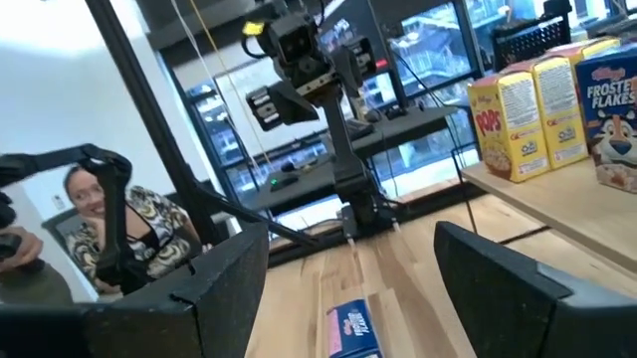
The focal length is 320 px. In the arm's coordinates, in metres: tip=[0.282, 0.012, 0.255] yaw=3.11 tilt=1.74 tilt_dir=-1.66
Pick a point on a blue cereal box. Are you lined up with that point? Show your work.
Blue cereal box: at (607, 73)
Where the gripper would land if lowered straight down: below the image
Error right in the image ≈ 0.234 m
Error up in the image ≈ 0.169 m
Image right, in the arm's axes = (cos(yaw), sin(yaw)) = (cos(3.11), sin(3.11)) = (-1.000, 0.032)
Image up, in the arm's axes = (-sin(yaw), cos(yaw)) = (-0.032, -1.000)
Move = error right · image right + error up · image up = 0.234 · (-1.000, 0.032) + 0.169 · (-0.032, -1.000) = (-0.239, -0.162) m
Goal = tip + move = (0.282, 0.012) + (-0.239, -0.162) = (0.043, -0.150) m
Length of the move = √((-0.239)² + (-0.162)²) = 0.289 m
Lined up (within 0.02 m)? 0.289 ≥ 0.02, so no
